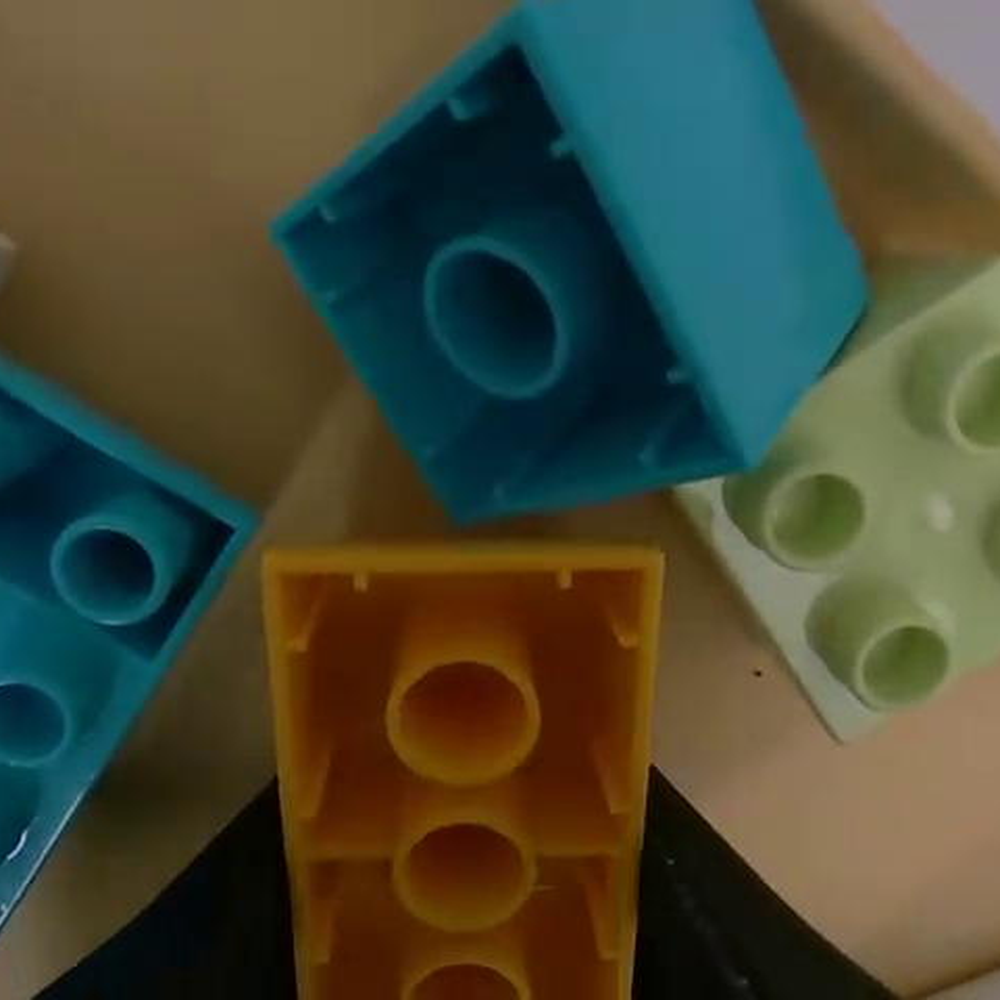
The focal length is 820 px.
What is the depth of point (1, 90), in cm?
7.4
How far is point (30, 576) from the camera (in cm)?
6.9
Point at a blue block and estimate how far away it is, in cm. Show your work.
Position in the image: (507, 292)
Opposite edges: (377, 399), (804, 128)
Span in the image = sqrt((804 - 377)^2 + (399 - 128)^2) = 506 px
Real span ≈ 4.0 cm
Depth = focal length * real span / span in the image = 820 * 4.0 / 506 = 6.5 cm
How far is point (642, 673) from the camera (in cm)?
6.9
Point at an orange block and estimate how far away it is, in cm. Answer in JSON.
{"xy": [465, 773], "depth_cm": 6.9}
